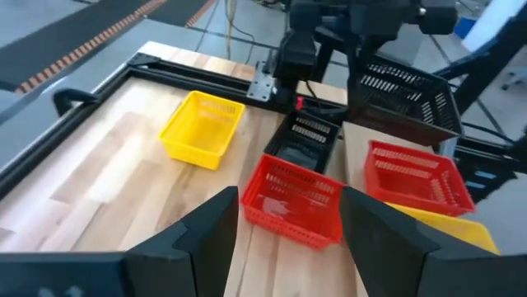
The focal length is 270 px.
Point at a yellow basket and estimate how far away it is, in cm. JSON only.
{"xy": [196, 134], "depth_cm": 53.7}
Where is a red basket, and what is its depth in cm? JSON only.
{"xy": [291, 196], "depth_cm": 47.4}
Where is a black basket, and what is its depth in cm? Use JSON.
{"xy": [300, 143], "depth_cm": 57.4}
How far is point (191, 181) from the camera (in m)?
0.458
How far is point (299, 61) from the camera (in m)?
0.528
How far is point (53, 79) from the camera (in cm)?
186.2
